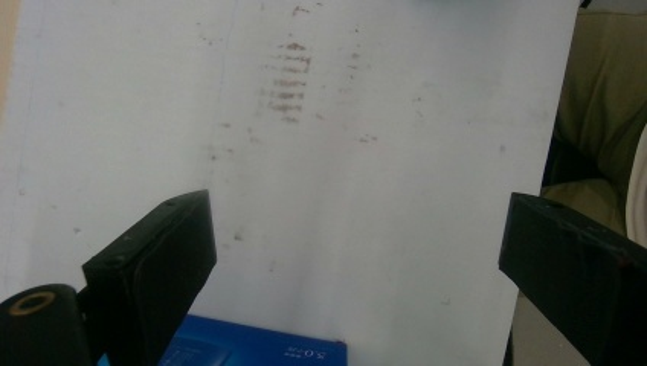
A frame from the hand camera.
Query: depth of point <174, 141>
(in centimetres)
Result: Roughly 30.8 cm from the viewpoint.
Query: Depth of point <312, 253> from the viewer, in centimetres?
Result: It's 30.3 cm away.
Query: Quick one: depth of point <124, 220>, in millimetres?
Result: Point <124, 220> sits about 312 mm away.
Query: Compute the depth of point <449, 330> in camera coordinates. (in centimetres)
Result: Estimated at 29.9 cm.
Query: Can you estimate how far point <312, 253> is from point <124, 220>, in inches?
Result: ~7.1 in
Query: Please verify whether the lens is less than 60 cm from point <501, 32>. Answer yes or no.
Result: Yes
